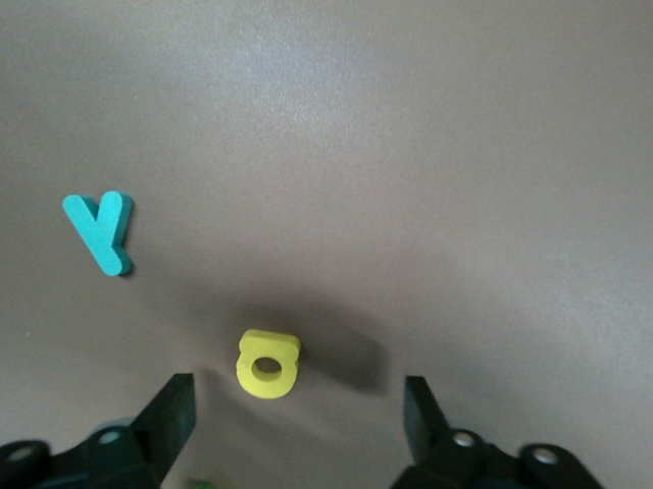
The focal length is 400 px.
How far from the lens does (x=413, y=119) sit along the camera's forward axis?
5.95 inches

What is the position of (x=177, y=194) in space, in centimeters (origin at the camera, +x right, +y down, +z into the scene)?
(-6.0, -2.1, 15.6)

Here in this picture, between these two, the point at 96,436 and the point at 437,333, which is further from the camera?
the point at 437,333

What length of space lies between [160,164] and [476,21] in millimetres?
133

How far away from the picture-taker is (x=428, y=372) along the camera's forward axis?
0.162m

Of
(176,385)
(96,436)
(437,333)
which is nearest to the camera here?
(96,436)

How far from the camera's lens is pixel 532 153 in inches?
5.98

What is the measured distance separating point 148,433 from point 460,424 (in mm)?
121

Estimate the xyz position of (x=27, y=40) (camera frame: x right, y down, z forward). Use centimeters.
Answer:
(-11.6, -7.9, 15.0)

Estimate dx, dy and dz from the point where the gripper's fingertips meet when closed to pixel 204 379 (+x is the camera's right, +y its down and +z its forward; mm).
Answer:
(-41, -4, 1)

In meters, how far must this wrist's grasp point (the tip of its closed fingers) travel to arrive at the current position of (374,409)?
0.031

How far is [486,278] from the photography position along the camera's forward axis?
0.517ft

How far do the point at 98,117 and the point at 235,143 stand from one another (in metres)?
0.055

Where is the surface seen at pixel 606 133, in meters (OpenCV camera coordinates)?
(0.107, -0.043, 0.151)

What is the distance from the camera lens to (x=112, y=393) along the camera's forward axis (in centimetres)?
16.6

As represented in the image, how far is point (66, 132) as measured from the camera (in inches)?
6.06

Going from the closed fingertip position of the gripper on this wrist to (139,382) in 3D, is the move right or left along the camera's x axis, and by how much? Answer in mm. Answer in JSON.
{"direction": "left", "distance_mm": 69}

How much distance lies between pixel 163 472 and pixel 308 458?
6.5 cm

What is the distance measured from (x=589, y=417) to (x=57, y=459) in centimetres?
19.2

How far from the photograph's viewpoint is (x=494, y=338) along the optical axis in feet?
0.526

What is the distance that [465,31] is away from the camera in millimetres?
147

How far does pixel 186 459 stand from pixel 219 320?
0.065 meters

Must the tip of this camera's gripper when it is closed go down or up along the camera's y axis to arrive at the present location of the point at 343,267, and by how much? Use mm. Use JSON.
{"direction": "up", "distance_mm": 51}

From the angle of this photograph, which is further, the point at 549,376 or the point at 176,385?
the point at 549,376

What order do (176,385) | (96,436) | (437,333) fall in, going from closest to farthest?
(96,436) < (176,385) < (437,333)

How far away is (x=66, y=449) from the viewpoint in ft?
0.556
